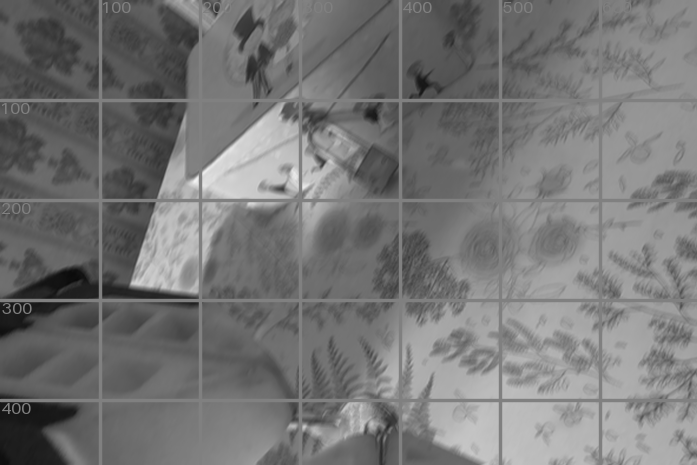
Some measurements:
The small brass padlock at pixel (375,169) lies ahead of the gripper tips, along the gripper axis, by 27.7 cm.
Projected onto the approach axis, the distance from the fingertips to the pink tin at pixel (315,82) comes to 27.7 cm.
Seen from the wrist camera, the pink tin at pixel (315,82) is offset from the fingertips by 4.3 cm left.
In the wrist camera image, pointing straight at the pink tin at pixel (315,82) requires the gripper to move up.
